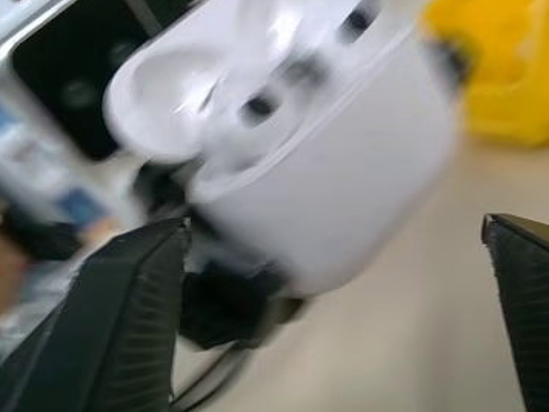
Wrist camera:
Comparing the spot at pixel (x=248, y=149) with the spot at pixel (x=69, y=85), the object at greater depth is the spot at pixel (x=69, y=85).
The distance of the spot at pixel (x=248, y=149) from the spot at pixel (x=97, y=189) is about 3.1 in.
From the lens, the spot at pixel (x=97, y=189) is about 6.8 in away.
